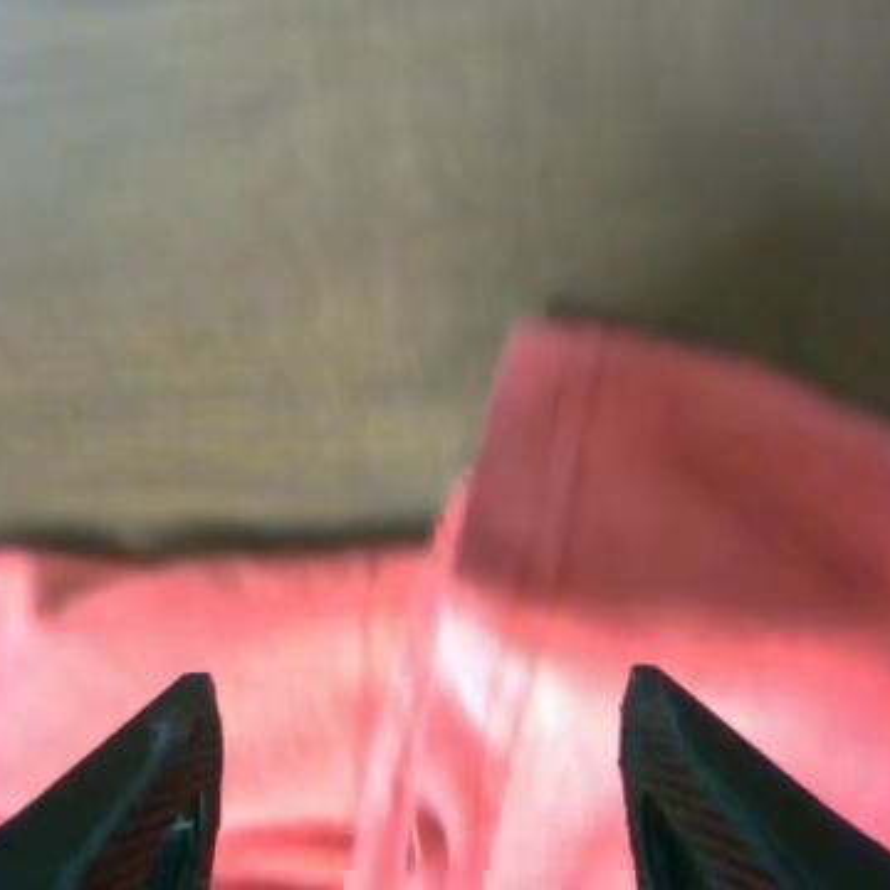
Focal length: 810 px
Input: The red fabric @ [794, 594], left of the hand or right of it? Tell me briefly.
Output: Confirmed: right.
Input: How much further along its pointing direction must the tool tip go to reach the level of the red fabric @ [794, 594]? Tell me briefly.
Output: Still 45mm.
